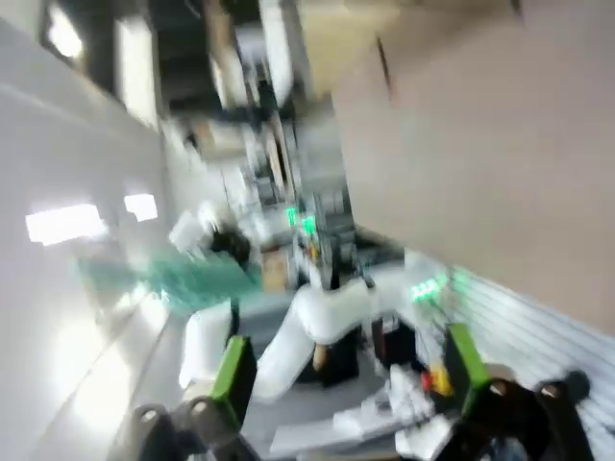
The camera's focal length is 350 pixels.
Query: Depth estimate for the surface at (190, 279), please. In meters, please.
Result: Somewhere near 0.488 m.
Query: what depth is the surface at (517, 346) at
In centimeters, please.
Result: Somewhere near 59.9 cm.
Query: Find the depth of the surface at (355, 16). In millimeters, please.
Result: Approximately 369 mm.
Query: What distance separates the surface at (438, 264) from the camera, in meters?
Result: Close to 0.887 m.
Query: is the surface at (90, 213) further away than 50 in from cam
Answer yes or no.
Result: yes
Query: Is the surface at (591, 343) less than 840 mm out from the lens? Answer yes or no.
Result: yes
